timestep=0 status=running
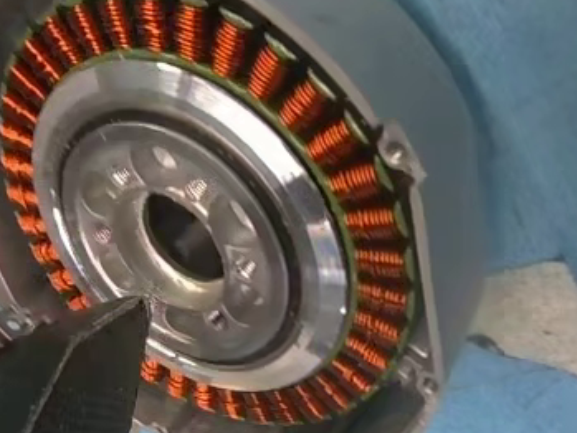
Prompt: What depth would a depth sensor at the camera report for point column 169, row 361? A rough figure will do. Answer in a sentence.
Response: Point column 169, row 361 appears at a camera distance of 0.12 meters.

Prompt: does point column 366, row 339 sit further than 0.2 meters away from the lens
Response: No

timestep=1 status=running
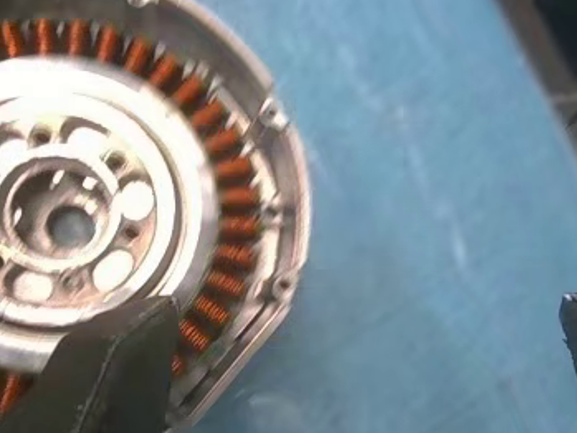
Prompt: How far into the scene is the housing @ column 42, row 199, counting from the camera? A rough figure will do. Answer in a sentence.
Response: The z-distance from the camera to the housing @ column 42, row 199 is 0.12 meters.

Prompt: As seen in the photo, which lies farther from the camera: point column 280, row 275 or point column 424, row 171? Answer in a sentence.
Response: Between point column 280, row 275 and point column 424, row 171, the object deeper in the scene is point column 424, row 171.

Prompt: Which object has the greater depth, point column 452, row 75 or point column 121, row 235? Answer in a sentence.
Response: Ranking point column 452, row 75 and point column 121, row 235 by depth, the farther comes out as point column 452, row 75.

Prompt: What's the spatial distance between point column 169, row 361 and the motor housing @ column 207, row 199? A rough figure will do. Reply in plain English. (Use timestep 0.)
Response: Straight-line distance, point column 169, row 361 to the motor housing @ column 207, row 199: 0.04 meters.

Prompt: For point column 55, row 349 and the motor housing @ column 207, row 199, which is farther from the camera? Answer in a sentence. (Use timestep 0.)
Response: Of point column 55, row 349 and the motor housing @ column 207, row 199, the one farther from the camera is the motor housing @ column 207, row 199.

